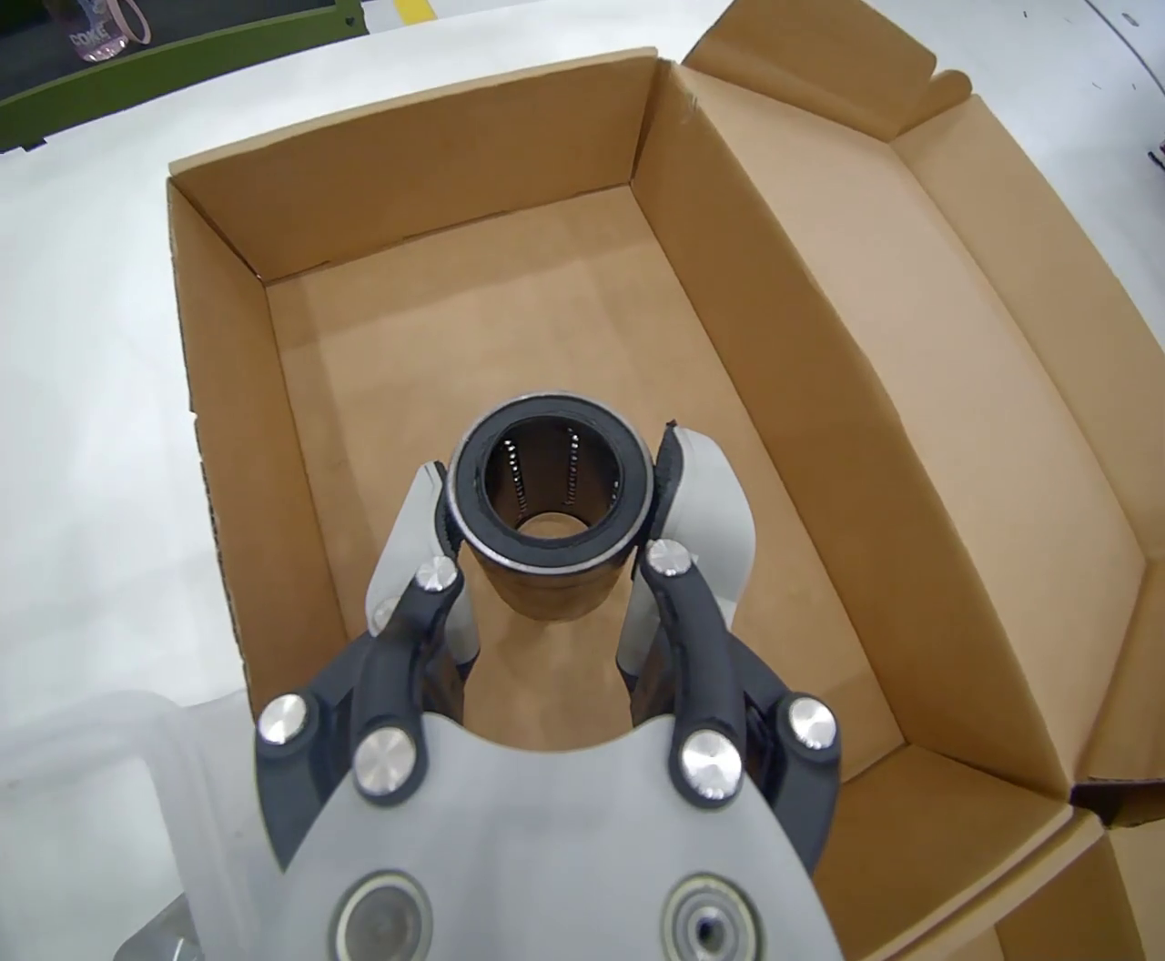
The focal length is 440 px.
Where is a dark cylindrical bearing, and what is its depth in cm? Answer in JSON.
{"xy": [540, 455], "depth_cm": 13.1}
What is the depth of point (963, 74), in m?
0.23
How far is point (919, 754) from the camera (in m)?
0.16
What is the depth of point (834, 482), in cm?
17.2
